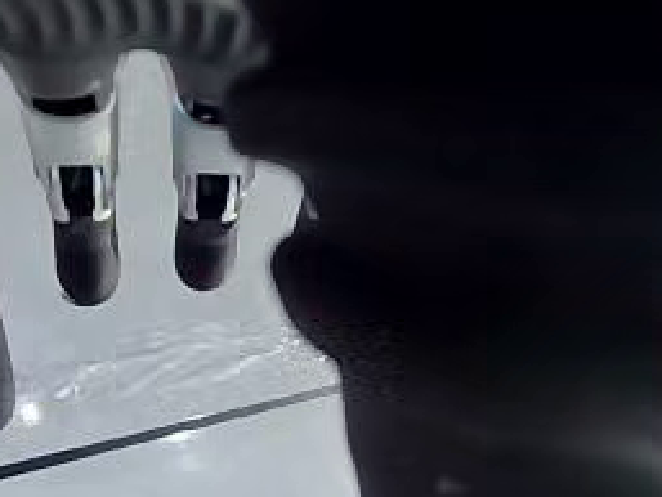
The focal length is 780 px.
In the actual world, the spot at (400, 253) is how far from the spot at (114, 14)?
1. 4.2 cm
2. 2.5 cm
1
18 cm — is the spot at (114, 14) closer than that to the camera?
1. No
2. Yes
2
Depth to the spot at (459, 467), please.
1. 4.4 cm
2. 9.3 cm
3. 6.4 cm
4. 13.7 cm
3
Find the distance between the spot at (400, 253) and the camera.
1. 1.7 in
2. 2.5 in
2
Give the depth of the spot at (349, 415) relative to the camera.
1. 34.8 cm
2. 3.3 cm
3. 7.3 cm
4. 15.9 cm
3
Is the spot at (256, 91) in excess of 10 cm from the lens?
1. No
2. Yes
1
